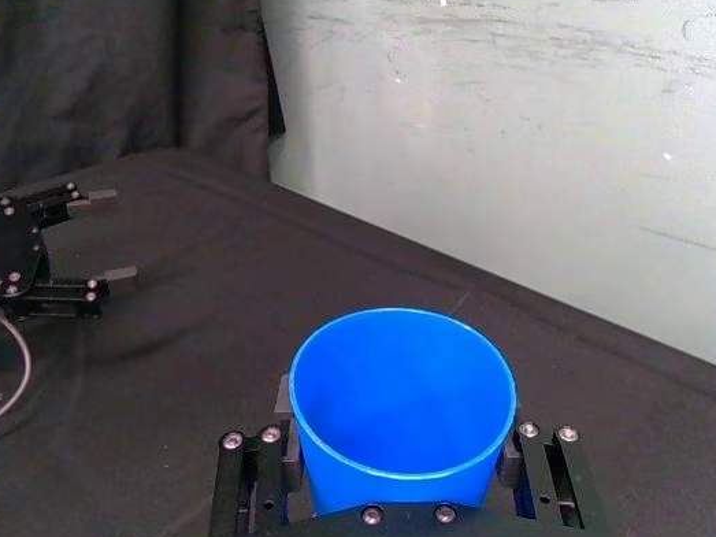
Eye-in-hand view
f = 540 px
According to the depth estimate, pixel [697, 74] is 53 centimeters from the camera.
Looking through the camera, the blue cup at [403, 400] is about 19 centimeters away.
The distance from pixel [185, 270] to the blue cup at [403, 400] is 37 centimeters.
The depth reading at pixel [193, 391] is 37 centimeters.
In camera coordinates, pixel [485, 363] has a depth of 17 centimeters.
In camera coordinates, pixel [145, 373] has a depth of 39 centimeters.
